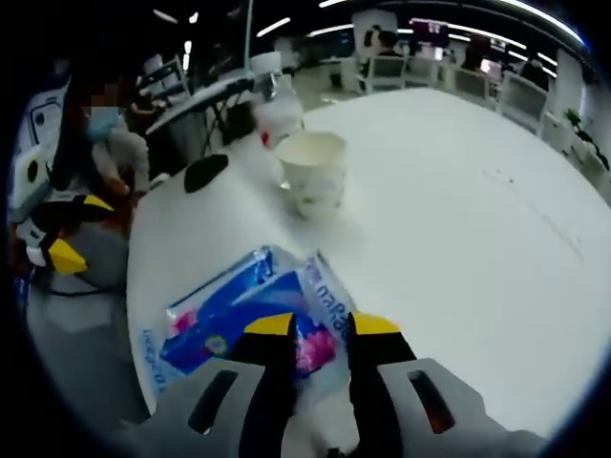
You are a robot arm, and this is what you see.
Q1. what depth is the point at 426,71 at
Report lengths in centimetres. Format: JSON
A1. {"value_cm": 178.1}

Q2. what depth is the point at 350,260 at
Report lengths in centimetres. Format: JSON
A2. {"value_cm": 18.6}

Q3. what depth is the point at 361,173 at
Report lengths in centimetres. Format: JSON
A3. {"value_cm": 27.4}

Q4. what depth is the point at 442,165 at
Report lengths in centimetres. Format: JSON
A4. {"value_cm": 26.6}

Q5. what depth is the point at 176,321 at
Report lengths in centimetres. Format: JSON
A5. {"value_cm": 13.9}

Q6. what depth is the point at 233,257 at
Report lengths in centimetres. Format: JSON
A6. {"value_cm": 20.6}

